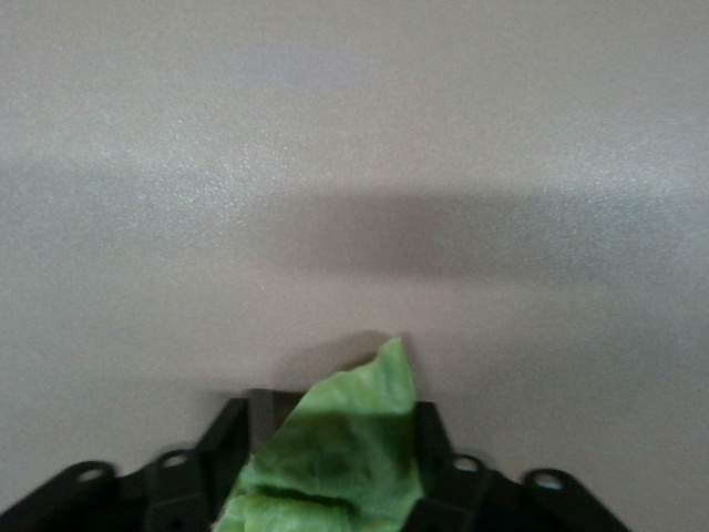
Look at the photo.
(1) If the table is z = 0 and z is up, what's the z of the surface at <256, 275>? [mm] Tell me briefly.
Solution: Its height is 0 mm.
